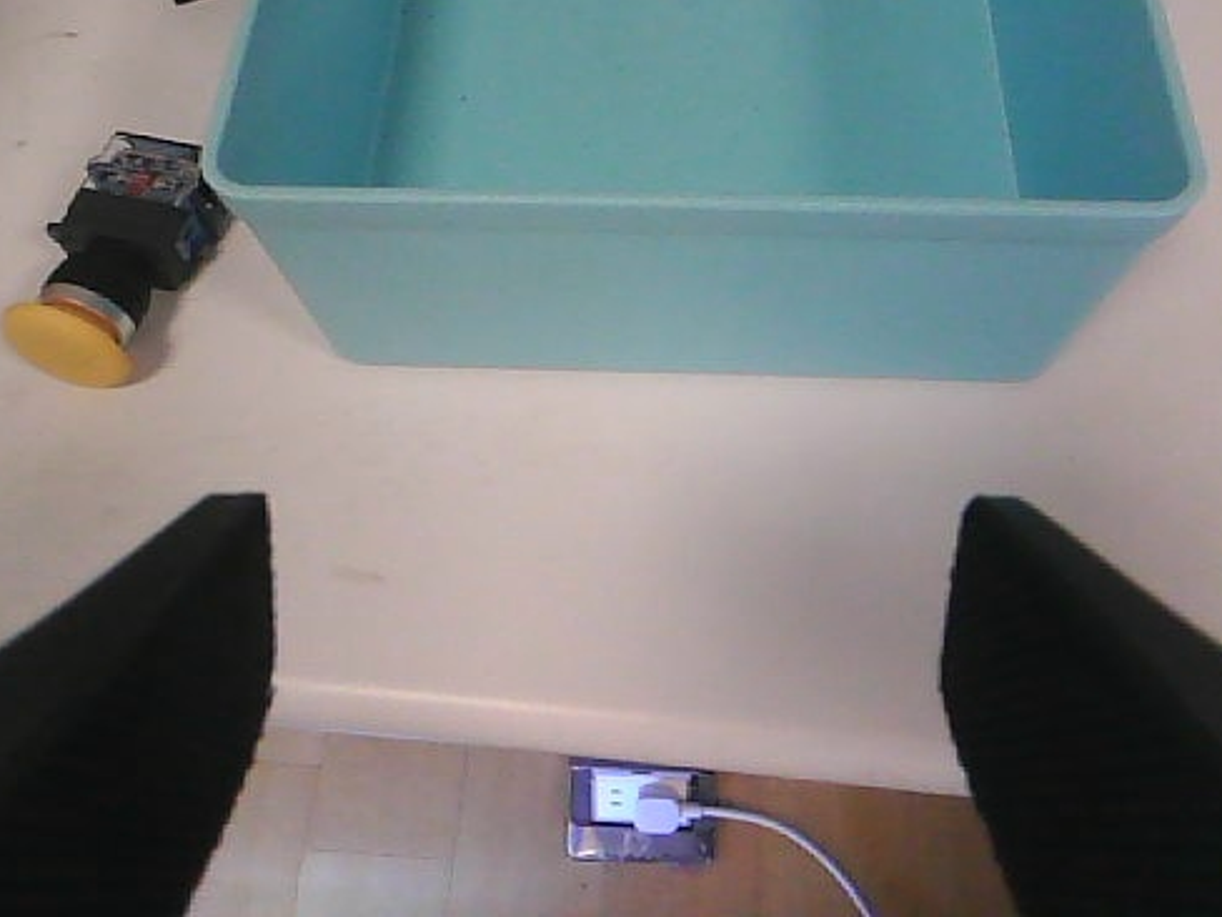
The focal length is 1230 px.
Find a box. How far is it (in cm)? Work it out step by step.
Position in the image: (692, 281)
Edges: (241, 47), (1168, 47)
Span in the image = 1168 - 241 = 927 px
Physical span ≈ 23.4 cm
Distance from the camera = focal length * physical span / span in the image = 1230 * 23.4 / 927 = 31.0 cm
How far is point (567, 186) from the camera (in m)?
0.41
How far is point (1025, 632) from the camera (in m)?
0.10
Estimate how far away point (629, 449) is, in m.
0.37
